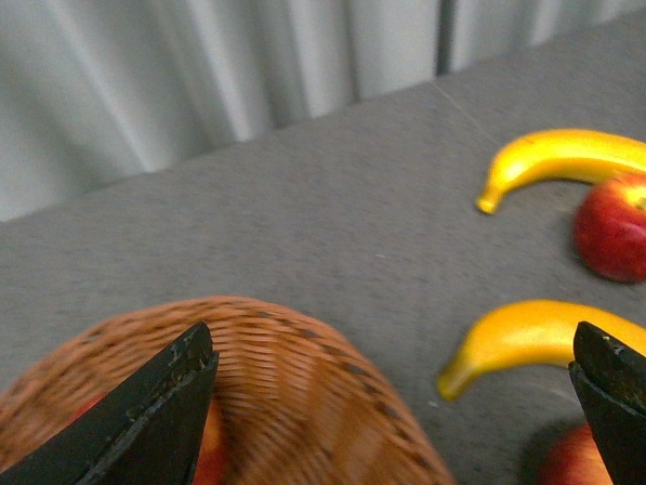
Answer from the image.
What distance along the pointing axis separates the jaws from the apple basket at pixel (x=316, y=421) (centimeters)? 7.8 cm
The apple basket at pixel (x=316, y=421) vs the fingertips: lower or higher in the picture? lower
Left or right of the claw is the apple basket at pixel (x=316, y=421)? left
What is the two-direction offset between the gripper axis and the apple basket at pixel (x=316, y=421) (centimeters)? 2.5 cm to the left / 13.8 cm down
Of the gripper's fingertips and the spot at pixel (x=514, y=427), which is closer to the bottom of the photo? the spot at pixel (x=514, y=427)
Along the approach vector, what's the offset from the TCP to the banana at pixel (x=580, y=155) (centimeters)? 25.6 cm
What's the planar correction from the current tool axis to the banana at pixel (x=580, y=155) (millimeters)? 181 mm to the right / 46 mm down
